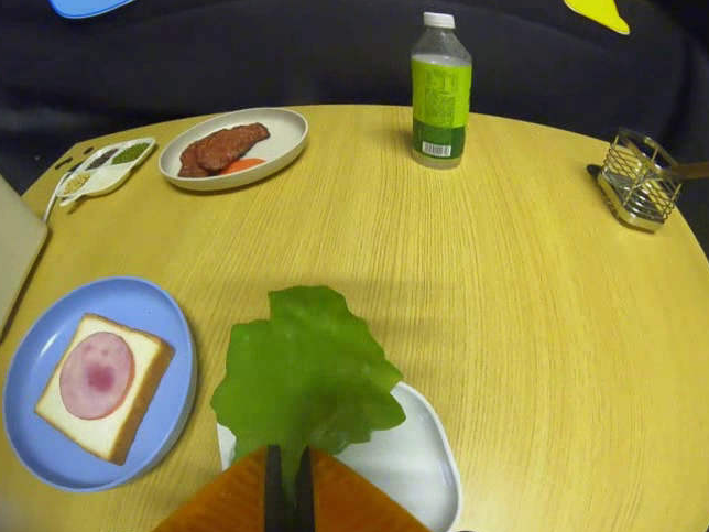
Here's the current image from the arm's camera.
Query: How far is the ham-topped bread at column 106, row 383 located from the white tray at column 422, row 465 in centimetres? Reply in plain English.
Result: Straight-line distance, the ham-topped bread at column 106, row 383 to the white tray at column 422, row 465: 23 centimeters.
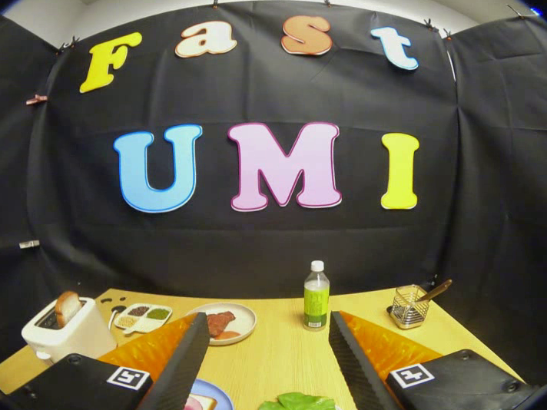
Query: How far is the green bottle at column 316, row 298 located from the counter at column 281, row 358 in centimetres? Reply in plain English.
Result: Straight-line distance, the green bottle at column 316, row 298 to the counter at column 281, row 358: 18 centimeters.
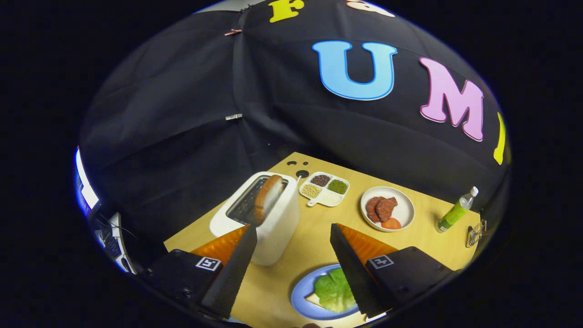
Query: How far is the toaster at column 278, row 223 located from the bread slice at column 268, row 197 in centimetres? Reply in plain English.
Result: Straight-line distance, the toaster at column 278, row 223 to the bread slice at column 268, row 197: 6 centimeters.
